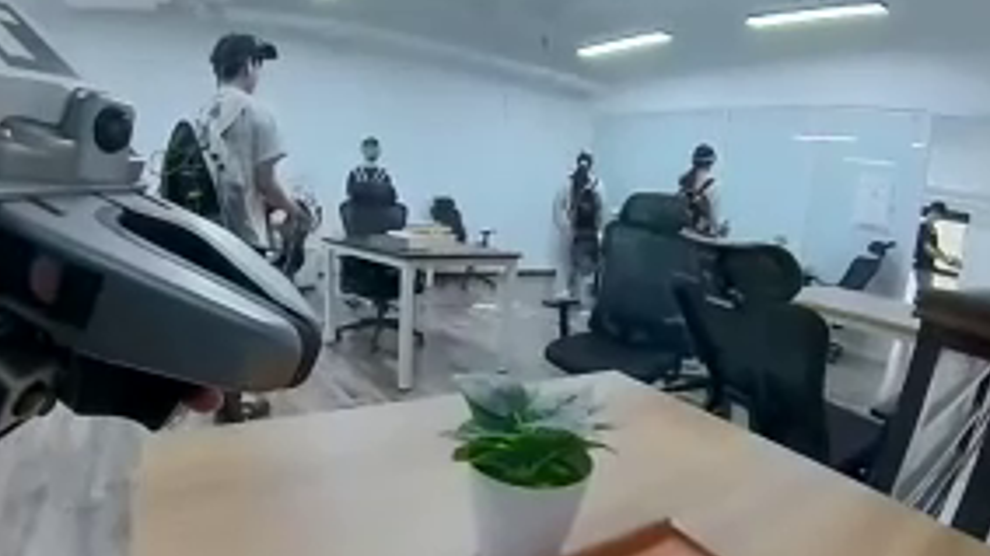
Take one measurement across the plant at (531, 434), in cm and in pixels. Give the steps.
Physical size: about 11.3 cm
Opposite edges: (464, 426), (603, 444)
Apparent size = sqrt((603 - 464)^2 + (444 - 426)^2) = 140 px
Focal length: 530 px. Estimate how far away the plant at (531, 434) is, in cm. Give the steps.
Distance from the camera = focal length * physical size / apparent size = 530 * 11.3 / 140 = 42.8 cm
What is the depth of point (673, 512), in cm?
54.7
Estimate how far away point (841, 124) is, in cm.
402.8
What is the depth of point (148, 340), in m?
0.138
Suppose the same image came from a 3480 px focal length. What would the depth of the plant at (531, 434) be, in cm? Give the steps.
Distance from the camera = focal length * physical size / apparent size = 3480 * 11.3 / 140 = 280.9 cm
